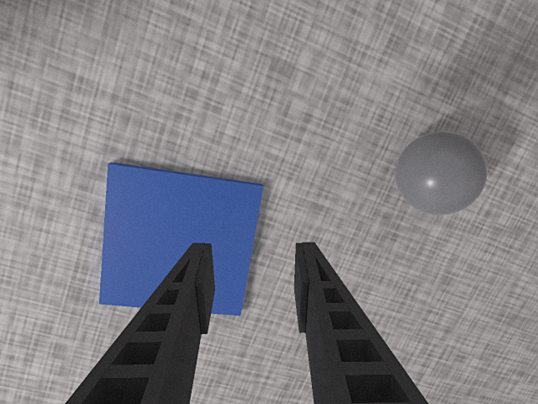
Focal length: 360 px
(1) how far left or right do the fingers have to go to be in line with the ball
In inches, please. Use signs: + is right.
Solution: 3.3
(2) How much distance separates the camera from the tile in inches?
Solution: 7.6
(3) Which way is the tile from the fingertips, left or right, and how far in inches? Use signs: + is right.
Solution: -1.9
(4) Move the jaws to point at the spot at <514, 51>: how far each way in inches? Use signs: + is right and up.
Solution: 5.5, 1.7
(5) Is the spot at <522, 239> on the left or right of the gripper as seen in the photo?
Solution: right
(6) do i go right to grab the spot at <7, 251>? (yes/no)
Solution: No.
